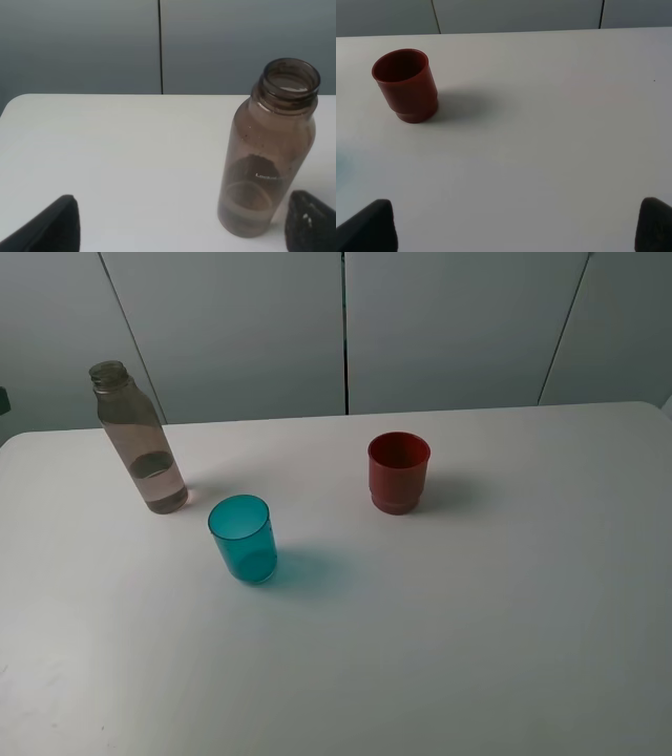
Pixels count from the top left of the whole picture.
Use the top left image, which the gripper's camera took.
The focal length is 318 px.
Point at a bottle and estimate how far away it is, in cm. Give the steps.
Location: (267, 152)
Opposite edges: (231, 127), (301, 165)
Apparent size = sqrt((301 - 231)^2 + (165 - 127)^2) = 80 px
Real size: about 6.3 cm
Depth = focal length * real size / apparent size = 318 * 6.3 / 80 = 25.0 cm
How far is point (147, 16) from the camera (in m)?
0.587
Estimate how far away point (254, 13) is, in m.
0.575
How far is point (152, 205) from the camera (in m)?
0.390
